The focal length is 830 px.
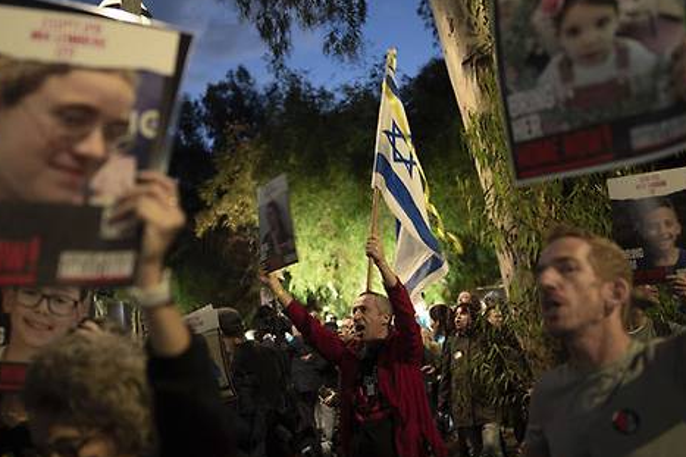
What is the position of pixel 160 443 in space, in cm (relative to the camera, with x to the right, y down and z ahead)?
(-44, 52, 200)

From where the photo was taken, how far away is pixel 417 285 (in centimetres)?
654

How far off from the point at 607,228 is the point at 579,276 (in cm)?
387

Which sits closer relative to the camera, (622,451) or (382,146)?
(622,451)

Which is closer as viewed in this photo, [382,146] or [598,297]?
[598,297]

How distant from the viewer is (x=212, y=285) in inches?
1621

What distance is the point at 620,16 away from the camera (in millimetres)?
2280

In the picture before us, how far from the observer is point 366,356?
225 inches

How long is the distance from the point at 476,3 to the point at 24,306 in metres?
4.54

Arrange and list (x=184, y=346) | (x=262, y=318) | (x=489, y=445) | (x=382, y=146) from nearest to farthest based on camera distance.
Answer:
(x=184, y=346) < (x=382, y=146) < (x=489, y=445) < (x=262, y=318)

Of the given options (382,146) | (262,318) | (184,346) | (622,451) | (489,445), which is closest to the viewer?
(184,346)

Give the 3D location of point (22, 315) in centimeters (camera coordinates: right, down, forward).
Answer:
(-134, 36, 347)

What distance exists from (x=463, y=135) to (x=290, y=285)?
70.2ft

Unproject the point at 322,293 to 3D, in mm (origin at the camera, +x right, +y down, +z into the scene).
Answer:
(-701, 2210, 28267)

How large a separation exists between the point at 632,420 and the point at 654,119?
36.2 inches

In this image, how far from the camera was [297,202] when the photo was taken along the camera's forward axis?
93.9 ft

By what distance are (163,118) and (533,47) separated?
1.08m

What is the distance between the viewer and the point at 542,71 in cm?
240

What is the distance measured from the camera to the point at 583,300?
8.77 ft

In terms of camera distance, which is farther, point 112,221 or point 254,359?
point 254,359

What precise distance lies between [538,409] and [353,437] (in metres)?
2.89

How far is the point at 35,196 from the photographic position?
2.12 m

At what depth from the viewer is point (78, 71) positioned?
7.27 feet
